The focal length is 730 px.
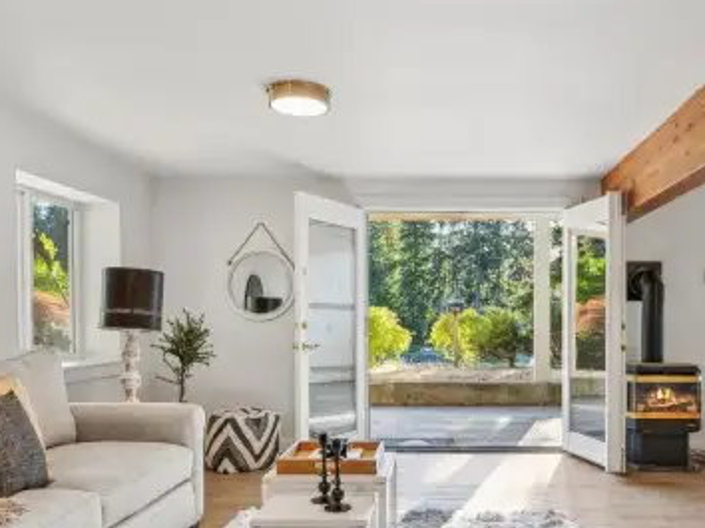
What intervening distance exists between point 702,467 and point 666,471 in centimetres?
34

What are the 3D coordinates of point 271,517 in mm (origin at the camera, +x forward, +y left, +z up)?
(2524, 276, -877)

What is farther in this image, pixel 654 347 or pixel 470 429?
pixel 470 429

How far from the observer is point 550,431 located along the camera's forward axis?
700 centimetres

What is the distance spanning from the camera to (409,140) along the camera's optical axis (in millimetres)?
4821

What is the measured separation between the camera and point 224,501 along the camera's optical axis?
4.44 meters

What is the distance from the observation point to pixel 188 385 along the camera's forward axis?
6244 millimetres

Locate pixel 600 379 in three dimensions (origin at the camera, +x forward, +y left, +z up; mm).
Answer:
(5304, -1873, -868)

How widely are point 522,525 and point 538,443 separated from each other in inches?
107

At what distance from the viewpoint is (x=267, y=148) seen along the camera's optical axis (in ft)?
17.3

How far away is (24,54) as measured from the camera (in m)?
3.58

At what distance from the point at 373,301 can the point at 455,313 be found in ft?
5.17

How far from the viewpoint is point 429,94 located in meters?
3.84

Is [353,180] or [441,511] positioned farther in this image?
[353,180]

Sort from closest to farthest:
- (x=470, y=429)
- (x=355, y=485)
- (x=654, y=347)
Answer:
(x=355, y=485)
(x=654, y=347)
(x=470, y=429)

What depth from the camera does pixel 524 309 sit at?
37.0 feet

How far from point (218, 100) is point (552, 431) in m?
4.64

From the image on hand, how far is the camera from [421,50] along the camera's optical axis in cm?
325

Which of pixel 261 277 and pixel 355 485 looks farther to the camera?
pixel 261 277

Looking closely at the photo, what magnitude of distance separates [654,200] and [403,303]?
7.68m

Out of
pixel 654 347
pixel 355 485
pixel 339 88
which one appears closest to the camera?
pixel 355 485

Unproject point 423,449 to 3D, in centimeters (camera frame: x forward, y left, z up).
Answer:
(601, -59, -155)

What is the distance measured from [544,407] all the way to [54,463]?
707cm
